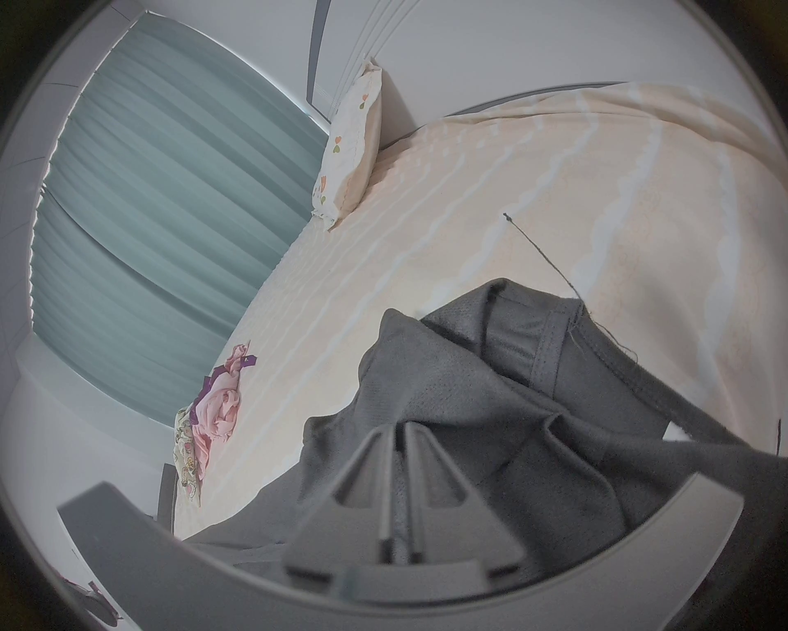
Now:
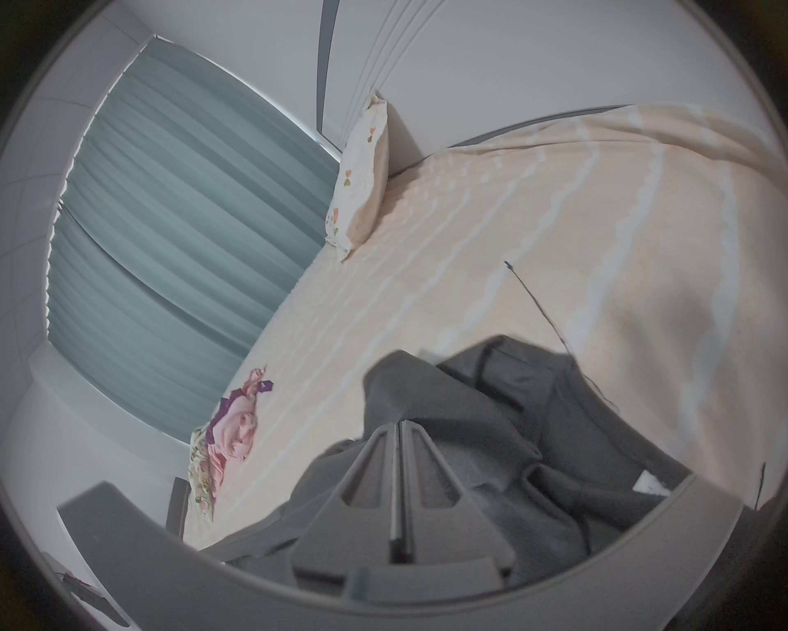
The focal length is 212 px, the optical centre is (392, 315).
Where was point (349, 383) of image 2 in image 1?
[336, 347]
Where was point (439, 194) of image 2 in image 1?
[433, 160]
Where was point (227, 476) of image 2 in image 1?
[212, 457]
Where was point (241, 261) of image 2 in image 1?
[225, 238]
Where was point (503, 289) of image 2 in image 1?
[502, 241]
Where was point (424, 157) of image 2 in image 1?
[417, 127]
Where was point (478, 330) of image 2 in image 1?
[476, 281]
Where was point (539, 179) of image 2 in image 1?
[537, 143]
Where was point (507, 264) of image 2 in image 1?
[506, 216]
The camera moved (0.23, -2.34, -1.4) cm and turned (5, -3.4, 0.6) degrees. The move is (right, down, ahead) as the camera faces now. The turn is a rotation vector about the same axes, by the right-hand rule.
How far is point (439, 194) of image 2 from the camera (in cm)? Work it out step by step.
Match in image 1: (433, 160)
Lens distortion: too large to triangulate
Depth ≈ 35.6 cm
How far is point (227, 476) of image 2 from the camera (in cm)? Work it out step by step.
Match in image 1: (212, 457)
Lens distortion: too large to triangulate
Depth ≈ 38.2 cm
